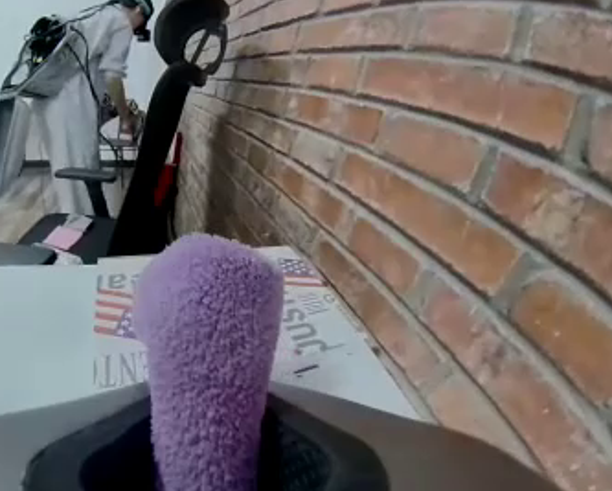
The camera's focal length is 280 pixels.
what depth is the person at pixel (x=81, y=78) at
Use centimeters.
77.4
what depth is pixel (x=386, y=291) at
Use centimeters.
31.5
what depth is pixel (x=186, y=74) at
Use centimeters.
40.0
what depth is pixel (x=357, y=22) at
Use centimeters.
31.6
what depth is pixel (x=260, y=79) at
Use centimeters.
55.2
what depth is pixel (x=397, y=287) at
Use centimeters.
30.4
